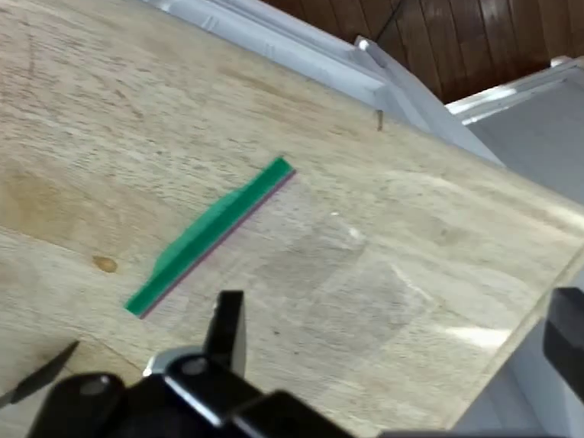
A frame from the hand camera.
Depth of the green strip at (211, 236) from the viewer?
A: 18.9cm B: 27.3cm C: 39.5cm D: 57.2cm
C
Point (88, 179) vs point (198, 365): is the first one nearer the camera?
A: Yes B: No
B
What is the depth value of point (343, 234)?
A: 39.7cm B: 20.2cm
A
Estimate the distance from the camera to point (85, 50).
A: 68.5cm B: 138.5cm C: 33.9cm D: 16.8cm
C
hey which is further back, point (324, 149) or point (342, 370)
A: point (342, 370) B: point (324, 149)
A
Check whether the distance from the camera to point (295, 362) exceeds 20cm.
A: Yes B: No
A
Distance, point (198, 365) to the green strip at (211, 236)?
A: 17.7cm B: 28.5cm
B
